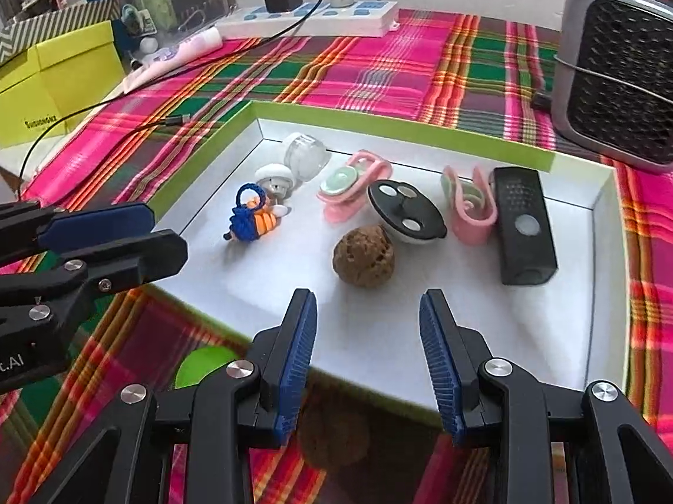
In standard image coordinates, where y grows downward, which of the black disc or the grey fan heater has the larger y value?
the black disc
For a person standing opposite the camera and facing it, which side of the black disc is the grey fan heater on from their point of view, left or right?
left
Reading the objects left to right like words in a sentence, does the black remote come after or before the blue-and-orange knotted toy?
after
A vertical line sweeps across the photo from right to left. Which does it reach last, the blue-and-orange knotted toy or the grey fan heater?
the blue-and-orange knotted toy
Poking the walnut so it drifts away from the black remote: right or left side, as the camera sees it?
right
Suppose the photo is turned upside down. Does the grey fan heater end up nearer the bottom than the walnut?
yes
